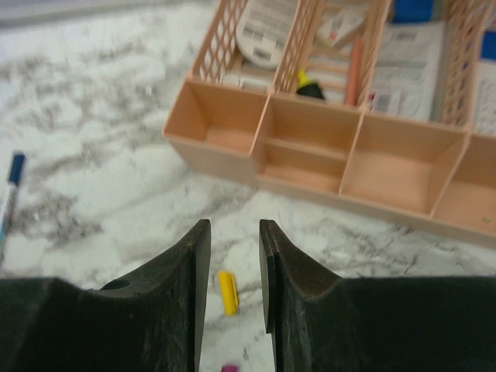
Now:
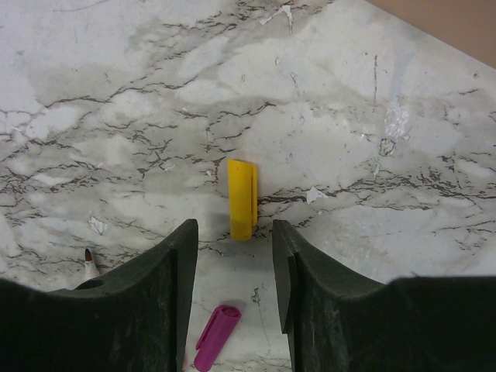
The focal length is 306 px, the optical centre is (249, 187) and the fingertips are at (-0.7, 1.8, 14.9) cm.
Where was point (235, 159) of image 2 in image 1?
[222, 272]
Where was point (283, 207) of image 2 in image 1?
[251, 293]
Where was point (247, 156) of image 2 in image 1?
[228, 270]
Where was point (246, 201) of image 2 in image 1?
[229, 292]
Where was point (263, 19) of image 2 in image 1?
[226, 207]
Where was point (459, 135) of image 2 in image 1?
[326, 239]
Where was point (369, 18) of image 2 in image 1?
[271, 198]
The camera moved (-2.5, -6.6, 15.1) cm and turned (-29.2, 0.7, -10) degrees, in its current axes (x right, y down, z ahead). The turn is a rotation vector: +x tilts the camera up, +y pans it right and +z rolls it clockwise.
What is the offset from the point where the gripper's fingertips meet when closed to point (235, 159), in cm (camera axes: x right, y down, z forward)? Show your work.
Match in image 1: (222, 272)
Lens distortion: small
Corrected for the turn = (222, 272) rotated by (29.2, -0.7, 10) degrees = (218, 107)
Disparity in y = 107 - 159 = -52 px
Pixels from centre = 107 - 187 = -80 px
Depth = (focal length · move down - pixels from centre · move ahead) / disparity = (306 · (-6.6) - (-80) · 15.1) / (-52) = (-2019.6 - (-1208)) / (-52) = -811.6 / (-52) = 15.6 cm
Right of the camera = (x - centre x) · depth / focal length = (235 - 249) · 15.6 / 306 = -0.7 cm
Down from the camera = (y - centre y) · depth / focal length = (159 - 187) · 15.6 / 306 = -1.4 cm
From the fingertips = (right, down, depth) - fingertips = (-0.7, -1.4, 15.6) - (-0.7, 1.8, 14.9) = (0.0, -3.2, 0.7) cm
Between the fingers? no
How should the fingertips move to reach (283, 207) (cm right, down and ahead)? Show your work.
Match in image 1: (251, 293)
Lens distortion: small
Corrected for the turn = (251, 293) rotated by (29.2, -0.7, 10) degrees = (243, 132)
Disparity in y = 132 - 207 = -75 px
Pixels from centre = 132 - 187 = -55 px
Depth = (focal length · move down - pixels from centre · move ahead) / disparity = (306 · (-6.6) - (-55) · 15.1) / (-75) = (-2019.6 - (-830.5)) / (-75) = -1189.1 / (-75) = 15.9 cm
Right of the camera = (x - centre x) · depth / focal length = (283 - 249) · 15.9 / 306 = 1.8 cm
Down from the camera = (y - centre y) · depth / focal length = (207 - 187) · 15.9 / 306 = 1.0 cm
From the fingertips = (right, down, depth) - fingertips = (1.8, 1.0, 15.9) - (-0.7, 1.8, 14.9) = (2.5, -0.8, 1.0) cm
Between the fingers? maybe
